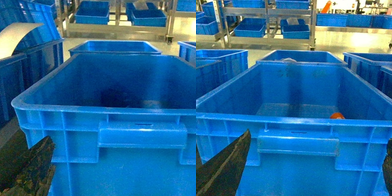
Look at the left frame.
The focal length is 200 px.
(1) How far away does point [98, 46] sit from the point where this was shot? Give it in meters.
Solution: Approx. 1.032 m.
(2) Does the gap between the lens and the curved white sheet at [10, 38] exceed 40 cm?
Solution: Yep.
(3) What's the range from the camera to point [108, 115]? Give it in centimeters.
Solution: Approx. 22.1 cm.
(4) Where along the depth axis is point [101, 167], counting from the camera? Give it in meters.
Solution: Approx. 0.259 m.
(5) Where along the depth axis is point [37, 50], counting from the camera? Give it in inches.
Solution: Approx. 28.4 in.
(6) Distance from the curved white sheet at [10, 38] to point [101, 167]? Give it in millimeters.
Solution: Approx. 474 mm.
